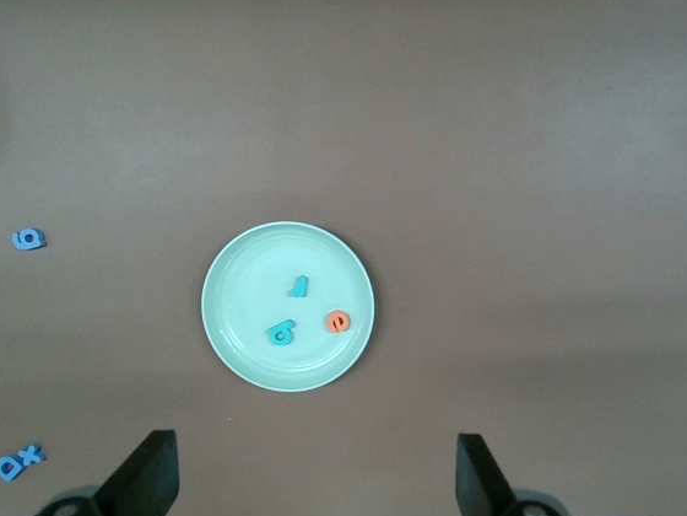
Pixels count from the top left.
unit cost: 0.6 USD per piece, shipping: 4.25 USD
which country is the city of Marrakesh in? Morocco
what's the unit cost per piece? The unit cost is 0.6 USD per piece.
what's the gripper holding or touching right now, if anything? Nothing, the jaws are empty
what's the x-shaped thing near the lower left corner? It's a small blue letter x piece.
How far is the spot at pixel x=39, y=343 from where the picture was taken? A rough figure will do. 593 millimetres
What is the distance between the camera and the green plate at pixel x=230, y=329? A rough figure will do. 565 millimetres
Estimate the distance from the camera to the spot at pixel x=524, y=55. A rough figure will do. 522 millimetres
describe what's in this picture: A round mint-green plate with three small letter-shaped pieces on it sits on a plain grey-brown surface, with a few blue letter pieces off to the left and two dark gripper fingers at the bottom edge.
